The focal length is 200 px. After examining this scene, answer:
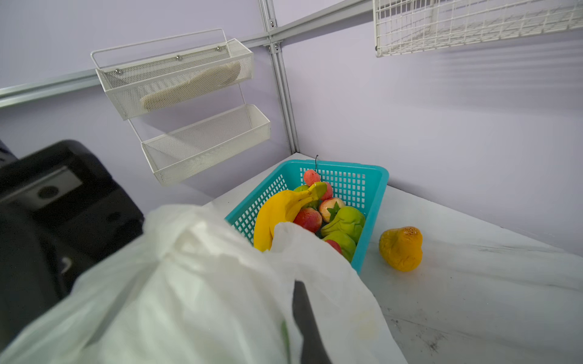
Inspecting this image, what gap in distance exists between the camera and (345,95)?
1.831 ft

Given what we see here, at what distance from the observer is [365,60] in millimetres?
472

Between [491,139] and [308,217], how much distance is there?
1.145ft

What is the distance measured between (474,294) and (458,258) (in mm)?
58

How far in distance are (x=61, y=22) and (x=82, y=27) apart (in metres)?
0.031

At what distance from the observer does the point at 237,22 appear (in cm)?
61.4

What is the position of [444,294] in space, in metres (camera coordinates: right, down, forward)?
(0.237, 0.167, 0.307)

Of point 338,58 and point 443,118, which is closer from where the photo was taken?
point 443,118

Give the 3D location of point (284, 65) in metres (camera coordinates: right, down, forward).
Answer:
(-0.011, -0.359, 0.711)

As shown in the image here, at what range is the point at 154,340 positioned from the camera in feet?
0.168

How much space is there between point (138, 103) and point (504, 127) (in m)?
0.680

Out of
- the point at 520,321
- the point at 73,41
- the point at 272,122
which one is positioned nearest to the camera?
the point at 520,321

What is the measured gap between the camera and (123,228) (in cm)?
10.7

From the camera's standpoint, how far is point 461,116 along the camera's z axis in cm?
37.3

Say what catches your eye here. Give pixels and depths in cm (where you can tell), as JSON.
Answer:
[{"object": "yellow-orange fruit", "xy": [401, 249], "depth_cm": 32.3}, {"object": "banana", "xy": [281, 214], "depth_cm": 37.1}, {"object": "teal basket", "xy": [375, 186]}]

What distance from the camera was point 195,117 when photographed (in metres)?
0.612

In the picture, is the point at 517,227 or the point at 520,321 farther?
the point at 517,227

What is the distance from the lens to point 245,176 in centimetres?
77.3
